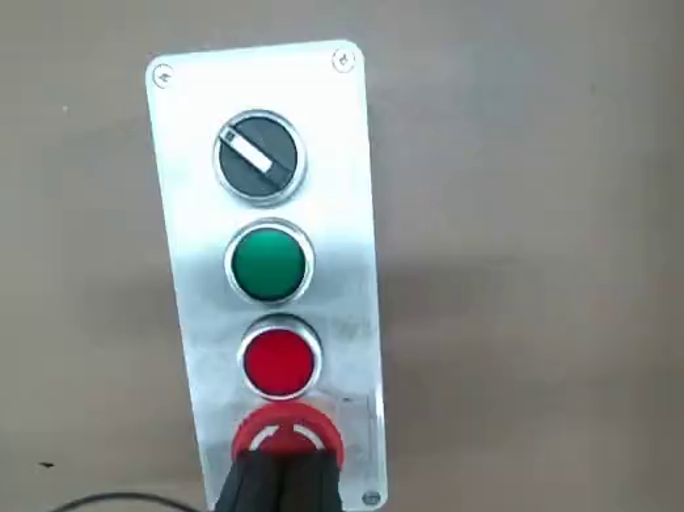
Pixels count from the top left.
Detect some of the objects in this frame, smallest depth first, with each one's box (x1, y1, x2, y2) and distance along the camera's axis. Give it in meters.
1. metal control panel: [147, 41, 388, 511]; 0.155 m
2. green plastic object: [232, 228, 307, 302]; 0.166 m

